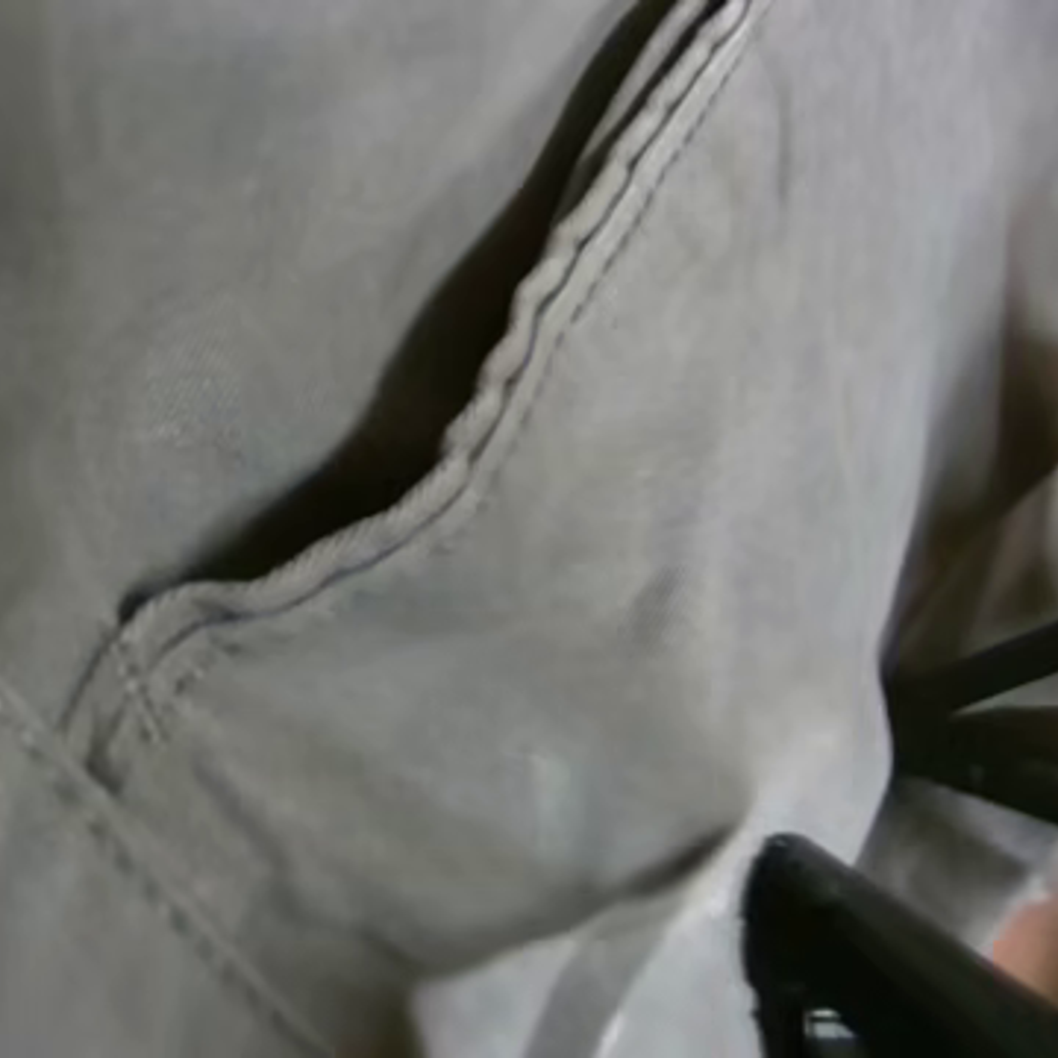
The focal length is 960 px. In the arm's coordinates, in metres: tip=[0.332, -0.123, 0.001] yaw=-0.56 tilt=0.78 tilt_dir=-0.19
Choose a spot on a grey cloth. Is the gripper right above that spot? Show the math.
Grey cloth: at (268, 439)
Where the gripper would land: (295, 791)
Offset right in the image ≈ 0.001 m
Offset up in the image ≈ 0.040 m
Image right, in the arm's axes = (cos(yaw), sin(yaw)) = (cos(-0.56), sin(-0.56)) = (0.847, -0.531)
Image up, in the arm's axes = (-sin(yaw), cos(yaw)) = (0.531, 0.847)
Move = offset right × image right + offset up × image up = 0.001 × (0.847, -0.531) + 0.040 × (0.531, 0.847) = (0.022, 0.033) m
Target = tip + move = (0.332, -0.123) + (0.022, 0.033) = (0.354, -0.090) m
Distance to move = √(0.022² + 0.033²) = 0.040 m
Lined up (within 0.02 m)? 0.040 ≥ 0.02, so no
